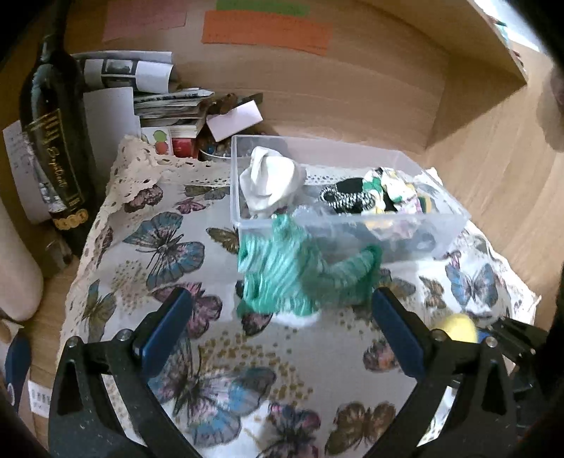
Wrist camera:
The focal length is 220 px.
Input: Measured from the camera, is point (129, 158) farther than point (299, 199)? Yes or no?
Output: No
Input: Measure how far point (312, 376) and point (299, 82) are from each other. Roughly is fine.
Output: 39 centimeters
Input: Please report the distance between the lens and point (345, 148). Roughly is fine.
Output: 28 centimeters
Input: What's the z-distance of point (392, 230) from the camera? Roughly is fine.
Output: 16 centimeters
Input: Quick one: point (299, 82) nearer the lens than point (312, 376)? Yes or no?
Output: No
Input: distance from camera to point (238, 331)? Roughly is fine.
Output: 14 centimeters
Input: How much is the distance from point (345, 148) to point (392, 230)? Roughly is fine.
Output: 16 centimeters
